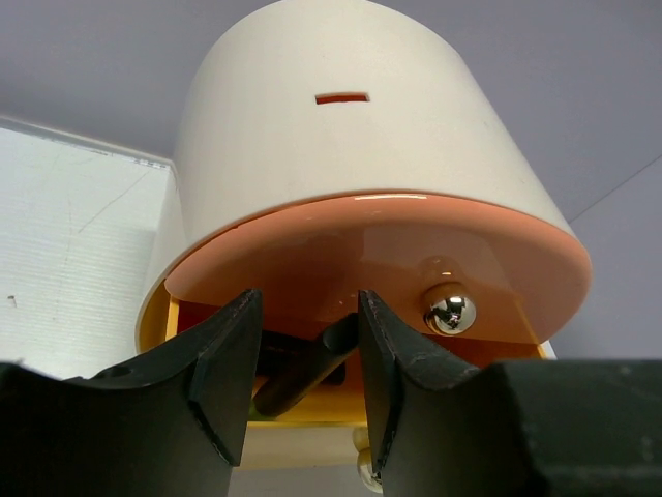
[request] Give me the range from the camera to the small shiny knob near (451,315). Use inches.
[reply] 6.5in.
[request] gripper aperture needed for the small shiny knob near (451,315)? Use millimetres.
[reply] 19mm.
